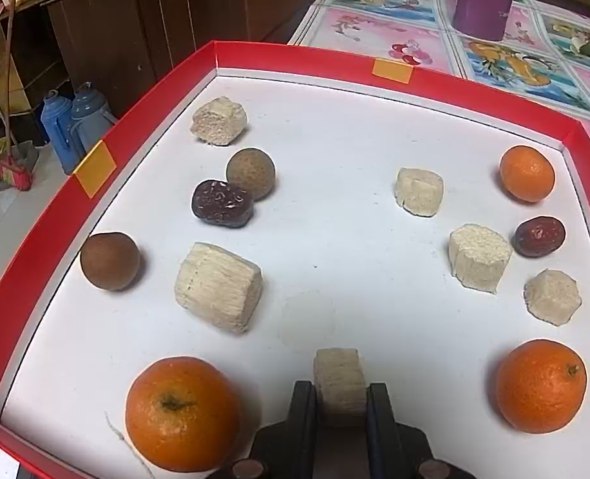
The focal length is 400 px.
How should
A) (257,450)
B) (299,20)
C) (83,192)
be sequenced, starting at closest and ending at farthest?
(257,450), (83,192), (299,20)

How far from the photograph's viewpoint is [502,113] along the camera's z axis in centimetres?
23.0

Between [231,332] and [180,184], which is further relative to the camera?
[180,184]

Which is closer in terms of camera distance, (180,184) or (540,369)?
(540,369)

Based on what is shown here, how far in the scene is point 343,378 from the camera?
4.39 inches

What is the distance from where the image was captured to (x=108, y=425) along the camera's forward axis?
11.8 cm

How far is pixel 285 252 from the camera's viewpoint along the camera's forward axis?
6.45 inches

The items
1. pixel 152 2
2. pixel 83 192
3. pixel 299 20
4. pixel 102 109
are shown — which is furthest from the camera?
pixel 102 109

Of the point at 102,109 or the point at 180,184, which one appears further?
the point at 102,109

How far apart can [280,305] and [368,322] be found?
3.4cm

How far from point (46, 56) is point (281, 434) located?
2.128 metres

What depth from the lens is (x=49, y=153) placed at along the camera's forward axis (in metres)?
1.646

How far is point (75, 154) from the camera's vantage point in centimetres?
141.7

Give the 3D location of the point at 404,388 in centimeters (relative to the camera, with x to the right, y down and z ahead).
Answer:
(3.7, 5.1, 12.6)

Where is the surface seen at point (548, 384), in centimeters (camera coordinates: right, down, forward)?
(7.6, 4.2, 9.6)

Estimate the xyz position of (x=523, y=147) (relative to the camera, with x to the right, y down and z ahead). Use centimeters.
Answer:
(11.7, -5.2, 17.9)

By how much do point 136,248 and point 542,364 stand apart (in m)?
0.152

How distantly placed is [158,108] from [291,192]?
0.100 m

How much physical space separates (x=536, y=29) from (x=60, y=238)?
57.7 centimetres

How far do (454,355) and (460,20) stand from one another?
40.5cm

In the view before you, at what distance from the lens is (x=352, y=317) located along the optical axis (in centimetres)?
14.4

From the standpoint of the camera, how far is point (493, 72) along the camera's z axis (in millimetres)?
312

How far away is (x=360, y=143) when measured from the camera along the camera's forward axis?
0.700ft
